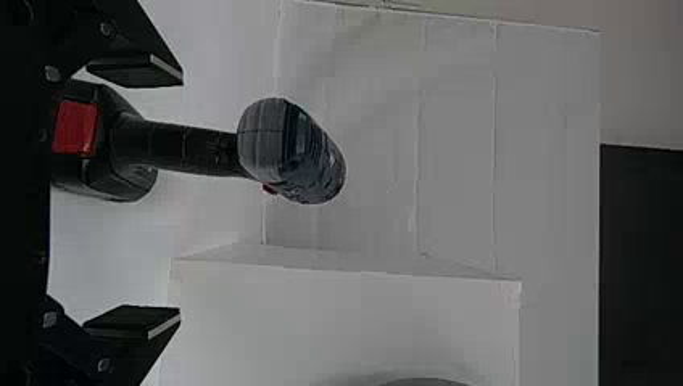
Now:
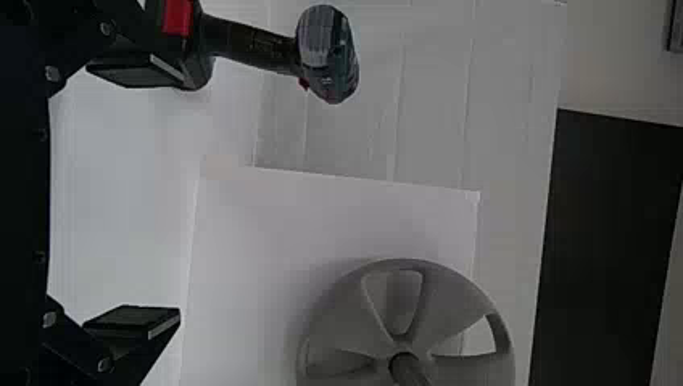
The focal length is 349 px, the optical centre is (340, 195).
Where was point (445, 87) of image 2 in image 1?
[468, 132]
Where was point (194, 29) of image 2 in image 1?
[103, 141]
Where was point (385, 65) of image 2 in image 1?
[401, 113]
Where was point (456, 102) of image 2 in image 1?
[482, 147]
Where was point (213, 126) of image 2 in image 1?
[193, 213]
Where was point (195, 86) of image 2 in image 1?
[131, 198]
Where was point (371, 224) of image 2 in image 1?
[382, 330]
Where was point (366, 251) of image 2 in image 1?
[377, 366]
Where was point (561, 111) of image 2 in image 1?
[604, 150]
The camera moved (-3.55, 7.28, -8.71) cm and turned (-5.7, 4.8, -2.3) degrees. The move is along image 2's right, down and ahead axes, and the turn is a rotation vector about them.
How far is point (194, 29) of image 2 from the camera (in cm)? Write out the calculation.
Match in image 1: (103, 141)
Lens distortion: small
With the camera's turn undone = (103, 141) rotated by (5.7, -4.8, 2.3) degrees = (55, 89)
Disparity in x = 55 - 194 = -139 px
Pixels from centre = 55 - 340 = -285 px
Depth = (focal length * move right - pixels from centre * move ahead) / disparity = (349 * (-3.55) - (-285) * (-8.71)) / (-139) = (-1238.95 - 2482.35) / (-139) = -3721.3 / (-139) = 26.8 cm
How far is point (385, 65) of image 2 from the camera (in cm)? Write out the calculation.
Match in image 1: (401, 113)
Lens distortion: small
With the camera's turn undone = (401, 113) rotated by (5.7, -4.8, 2.3) degrees = (377, 79)
Disparity in y = 79 - 65 = 14 px
Pixels from centre = 79 - 195 = -116 px
Depth = (focal length * move down - pixels from centre * move ahead) / disparity = (349 * 7.28 - (-116) * (-8.71)) / 14 = (2540.72 - 1010.36) / 14 = 1530.36 / 14 = 109.3 cm
